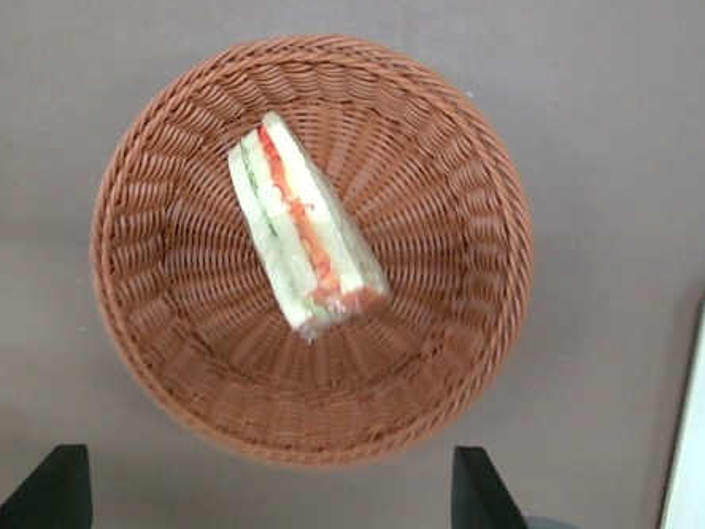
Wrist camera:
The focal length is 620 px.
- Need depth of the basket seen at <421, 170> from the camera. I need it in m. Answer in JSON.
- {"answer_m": 0.432}
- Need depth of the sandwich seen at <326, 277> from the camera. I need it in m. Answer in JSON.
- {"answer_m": 0.336}
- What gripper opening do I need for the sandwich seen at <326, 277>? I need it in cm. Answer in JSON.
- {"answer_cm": 5.6}
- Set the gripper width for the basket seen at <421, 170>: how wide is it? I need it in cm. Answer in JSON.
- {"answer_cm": 28.8}
